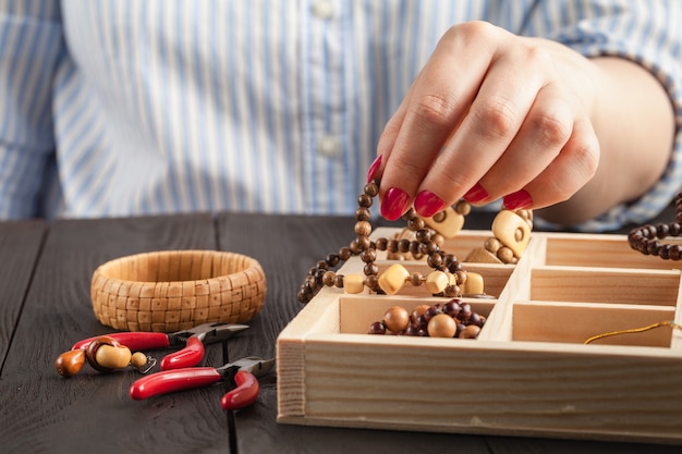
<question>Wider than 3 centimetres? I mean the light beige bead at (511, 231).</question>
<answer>no</answer>
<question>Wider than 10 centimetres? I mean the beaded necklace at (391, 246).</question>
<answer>no</answer>
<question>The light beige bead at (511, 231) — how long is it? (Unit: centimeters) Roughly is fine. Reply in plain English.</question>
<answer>Along its longest axis, the light beige bead at (511, 231) measures 2 centimetres.</answer>
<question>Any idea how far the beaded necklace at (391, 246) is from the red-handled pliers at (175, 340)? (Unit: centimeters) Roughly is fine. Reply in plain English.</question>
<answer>Straight-line distance, the beaded necklace at (391, 246) to the red-handled pliers at (175, 340): 12 centimetres.</answer>
